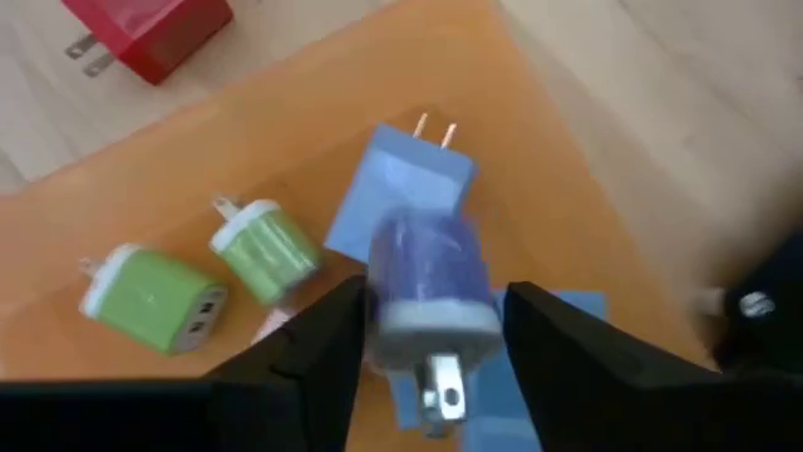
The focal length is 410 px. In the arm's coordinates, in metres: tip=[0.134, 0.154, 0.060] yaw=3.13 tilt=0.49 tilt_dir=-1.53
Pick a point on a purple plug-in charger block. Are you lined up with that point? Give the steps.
Purple plug-in charger block: at (427, 283)
Where the gripper would land: (438, 292)
Offset right in the image ≈ -0.004 m
Offset up in the image ≈ 0.003 m
Image right, in the arm's axes = (cos(yaw), sin(yaw)) = (cos(3.13), sin(3.13)) = (-1.000, 0.012)
Image up, in the arm's axes = (-sin(yaw), cos(yaw)) = (-0.012, -1.000)
Move = offset right × image right + offset up × image up = -0.004 × (-1.000, 0.012) + 0.003 × (-0.012, -1.000) = (0.004, -0.003) m
Target = tip + move = (0.134, 0.154) + (0.004, -0.003) = (0.138, 0.151) m
Distance to move = √(0.004² + (-0.003)²) = 0.005 m
Lined up (within 0.02 m)? 0.005 < 0.02, so yes
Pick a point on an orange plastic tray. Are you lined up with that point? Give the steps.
Orange plastic tray: at (540, 163)
Where the gripper would land: (438, 292)
Offset right in the image ≈ 0.053 m
Offset up in the image ≈ 0.058 m
Image right, in the arm's axes = (cos(yaw), sin(yaw)) = (cos(3.13), sin(3.13)) = (-1.000, 0.012)
Image up, in the arm's axes = (-sin(yaw), cos(yaw)) = (-0.012, -1.000)
Move = offset right × image right + offset up × image up = 0.053 × (-1.000, 0.012) + 0.058 × (-0.012, -1.000) = (-0.054, -0.057) m
Target = tip + move = (0.134, 0.154) + (-0.054, -0.057) = (0.080, 0.097) m
Distance to move = √((-0.054)² + (-0.057)²) = 0.079 m
Lined up (within 0.02 m)? 0.079 ≥ 0.02, so no
